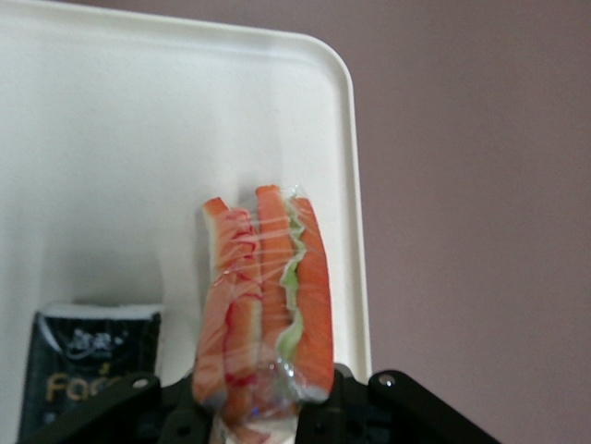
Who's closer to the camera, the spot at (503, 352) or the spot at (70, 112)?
spot at (70, 112)
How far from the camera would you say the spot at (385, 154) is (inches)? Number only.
9.6
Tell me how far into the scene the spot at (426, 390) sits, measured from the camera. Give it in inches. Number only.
3.7
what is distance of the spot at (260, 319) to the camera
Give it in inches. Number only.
4.4
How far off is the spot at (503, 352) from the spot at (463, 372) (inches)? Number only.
1.4
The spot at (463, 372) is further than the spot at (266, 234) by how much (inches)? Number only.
4.0
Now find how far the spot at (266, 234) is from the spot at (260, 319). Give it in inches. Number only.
1.4
